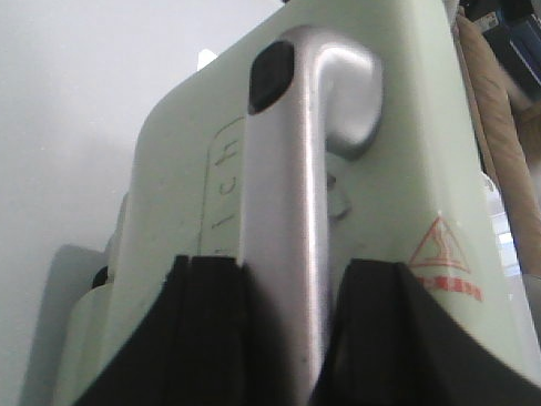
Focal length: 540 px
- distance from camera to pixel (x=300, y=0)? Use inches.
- 7.2 inches.
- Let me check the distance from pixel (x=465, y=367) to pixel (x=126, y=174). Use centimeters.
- 32.6 centimeters.
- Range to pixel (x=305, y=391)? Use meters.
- 0.092 meters.
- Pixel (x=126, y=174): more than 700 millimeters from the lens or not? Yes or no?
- No.
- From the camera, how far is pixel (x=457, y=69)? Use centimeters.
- 16.1 centimeters.
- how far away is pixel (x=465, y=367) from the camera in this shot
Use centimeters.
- 7.7 centimeters.
